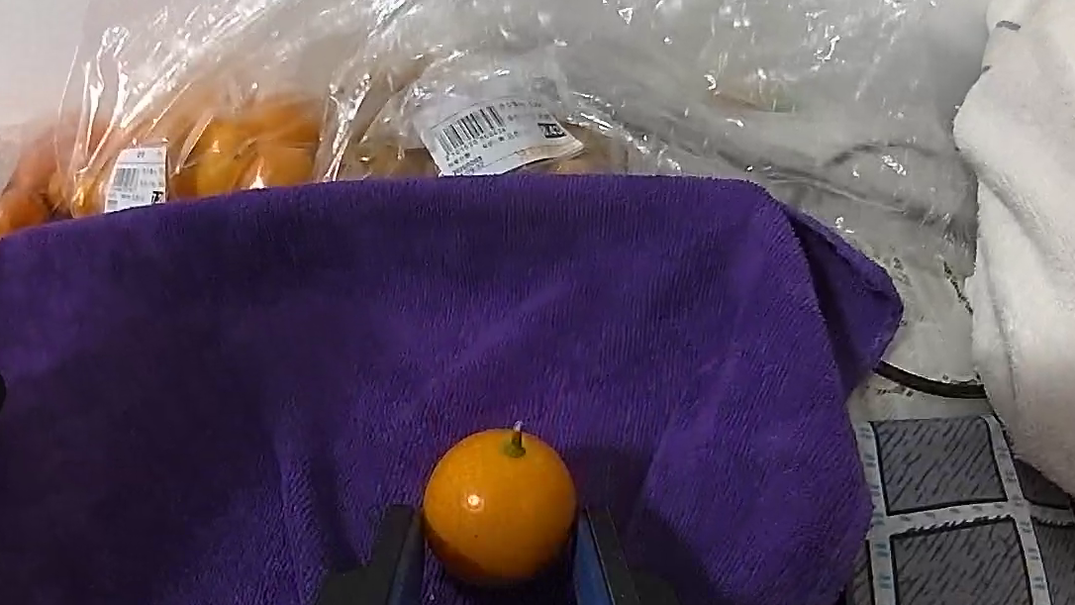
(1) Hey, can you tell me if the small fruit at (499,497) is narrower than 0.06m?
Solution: Yep.
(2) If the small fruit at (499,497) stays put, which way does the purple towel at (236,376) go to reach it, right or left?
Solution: Right.
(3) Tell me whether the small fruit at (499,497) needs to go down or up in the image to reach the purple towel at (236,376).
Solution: Up.
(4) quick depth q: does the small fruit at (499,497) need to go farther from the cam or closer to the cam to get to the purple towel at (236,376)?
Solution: Farther.
